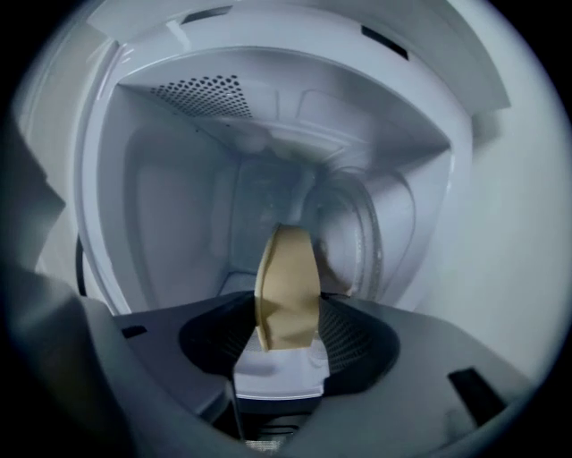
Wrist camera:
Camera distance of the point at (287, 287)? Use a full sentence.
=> The point at (287, 287) sits 3.6 inches from the camera.
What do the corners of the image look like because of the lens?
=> Dark and rounded off
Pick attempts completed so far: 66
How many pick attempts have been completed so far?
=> 66 pick attempts
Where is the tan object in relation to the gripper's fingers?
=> The tan object is held between the gripper's two fingers.
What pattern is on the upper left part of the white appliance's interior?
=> A grid of small dark holes
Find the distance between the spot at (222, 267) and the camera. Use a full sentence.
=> The spot at (222, 267) appears at a camera distance of 10.9 inches.
